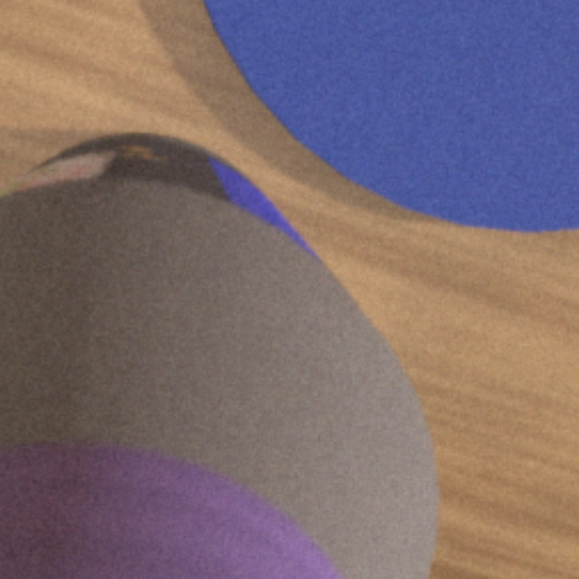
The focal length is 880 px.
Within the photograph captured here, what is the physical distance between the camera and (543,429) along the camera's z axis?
0.143 metres

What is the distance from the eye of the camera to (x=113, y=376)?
0.043 m

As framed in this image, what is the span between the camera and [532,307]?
0.138 metres

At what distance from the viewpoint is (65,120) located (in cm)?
12.3

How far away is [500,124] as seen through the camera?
12.7 cm

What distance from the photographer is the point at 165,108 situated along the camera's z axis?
4.90 inches
